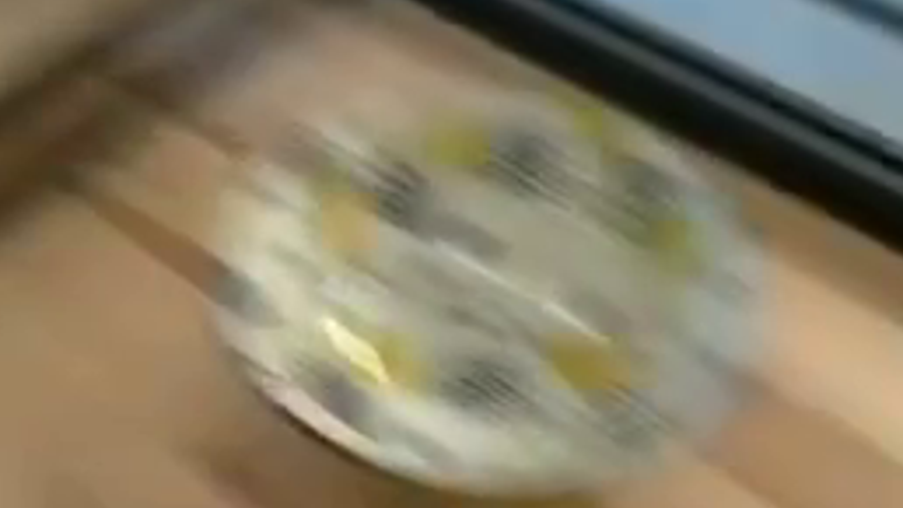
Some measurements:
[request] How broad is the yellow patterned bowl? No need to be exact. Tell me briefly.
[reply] 12cm
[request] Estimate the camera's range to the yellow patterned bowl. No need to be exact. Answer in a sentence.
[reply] It's about 30cm away.
